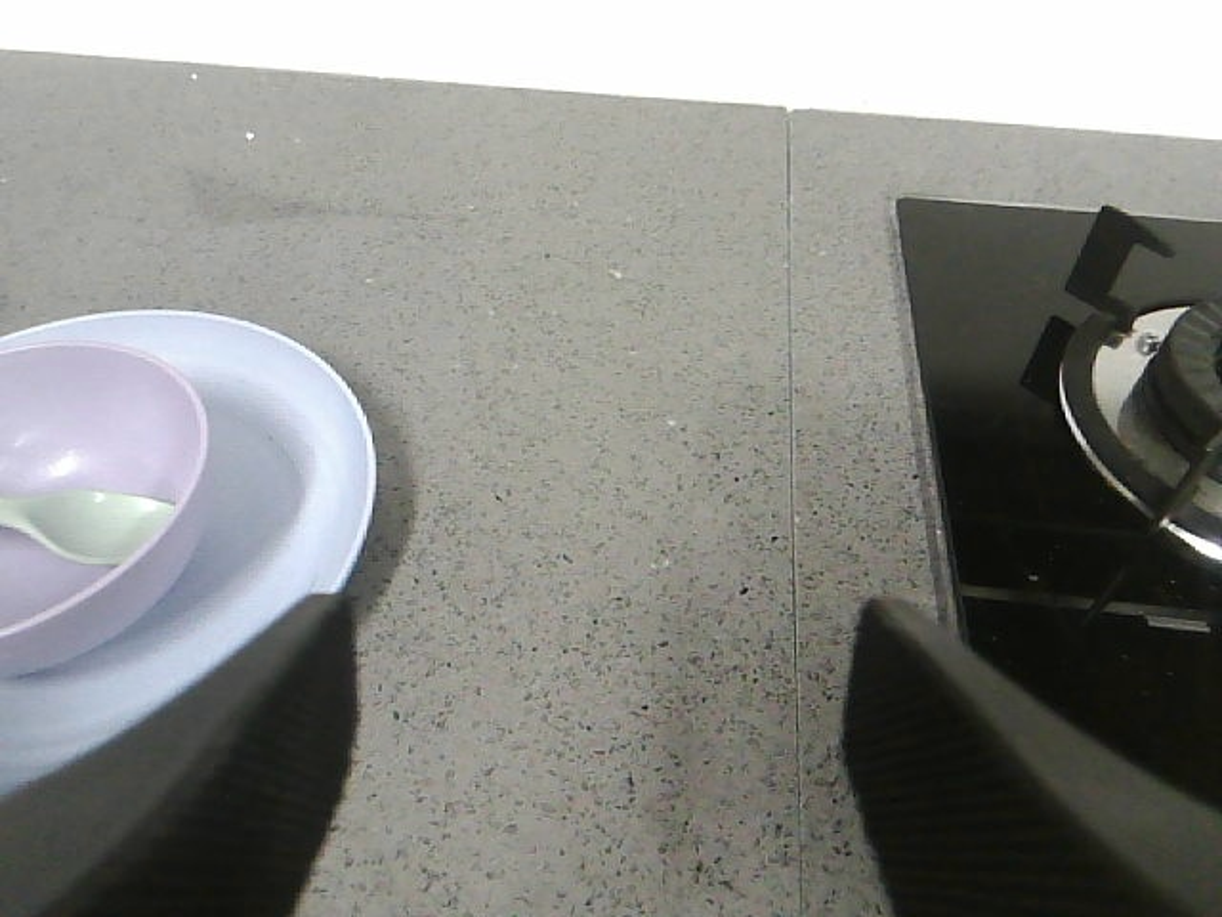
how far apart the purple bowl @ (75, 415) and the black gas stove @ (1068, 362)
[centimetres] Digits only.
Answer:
43.8
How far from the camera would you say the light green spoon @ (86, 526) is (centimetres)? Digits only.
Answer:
35.0
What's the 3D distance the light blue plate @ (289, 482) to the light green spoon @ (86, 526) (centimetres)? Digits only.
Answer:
7.4
